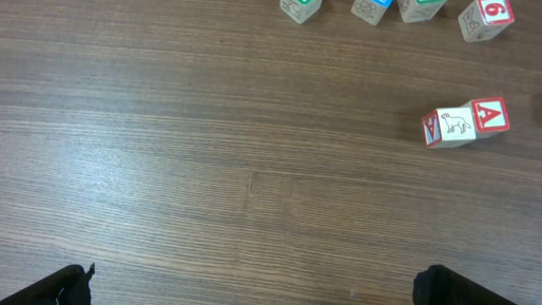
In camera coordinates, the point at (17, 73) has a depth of 12.9 in.
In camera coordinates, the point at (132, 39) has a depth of 13.3 in.
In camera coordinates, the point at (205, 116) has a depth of 12.7 in.
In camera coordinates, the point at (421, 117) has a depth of 12.9 in.
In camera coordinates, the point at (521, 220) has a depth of 12.2 in.
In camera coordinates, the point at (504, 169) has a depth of 12.6 in.
